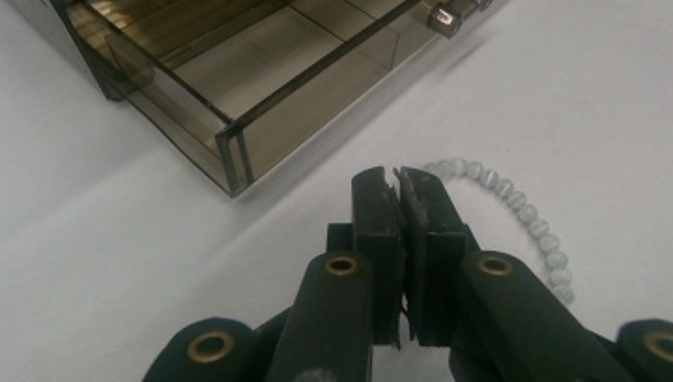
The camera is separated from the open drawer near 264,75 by 158mm.
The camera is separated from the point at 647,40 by 189mm.
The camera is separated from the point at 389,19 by 132mm.
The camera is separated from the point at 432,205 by 85mm.
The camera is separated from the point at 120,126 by 143mm.
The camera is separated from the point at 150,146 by 140mm.
